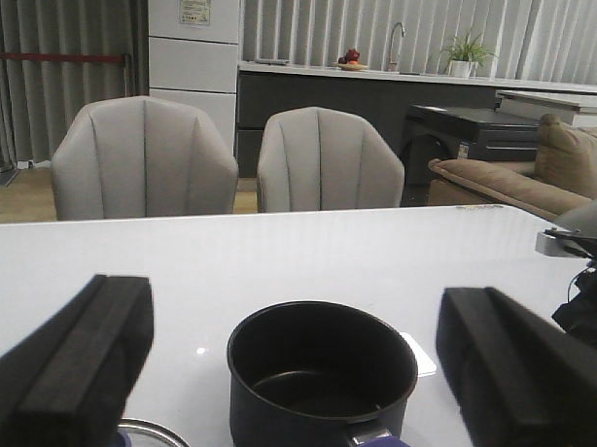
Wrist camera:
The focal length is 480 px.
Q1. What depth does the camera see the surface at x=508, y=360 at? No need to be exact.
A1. 3in

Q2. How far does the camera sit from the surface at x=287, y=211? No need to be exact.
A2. 58in

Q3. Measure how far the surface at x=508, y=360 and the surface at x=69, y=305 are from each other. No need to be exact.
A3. 3in

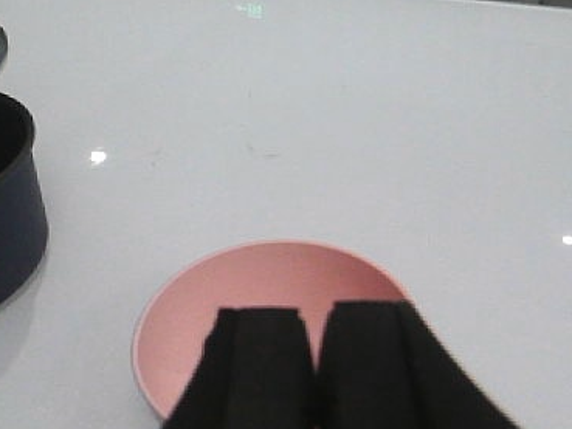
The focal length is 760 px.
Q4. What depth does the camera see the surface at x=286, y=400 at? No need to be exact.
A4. 3in

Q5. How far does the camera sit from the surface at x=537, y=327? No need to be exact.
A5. 17in

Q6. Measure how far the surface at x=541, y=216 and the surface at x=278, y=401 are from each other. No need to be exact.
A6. 19in

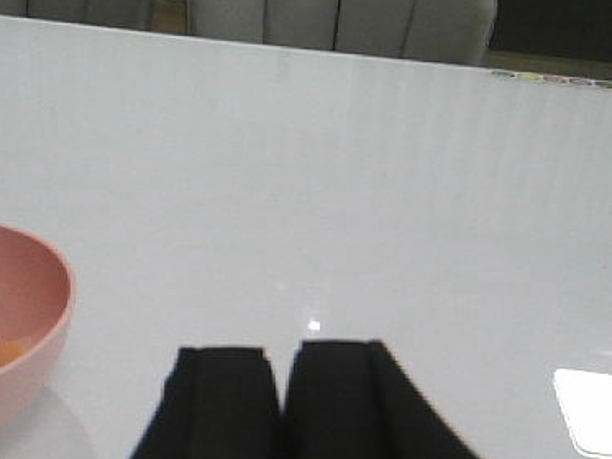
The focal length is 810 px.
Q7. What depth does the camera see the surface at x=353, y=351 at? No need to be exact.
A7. 5in

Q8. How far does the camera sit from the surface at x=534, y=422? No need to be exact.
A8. 16in

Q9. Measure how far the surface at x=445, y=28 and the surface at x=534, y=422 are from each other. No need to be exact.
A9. 37in

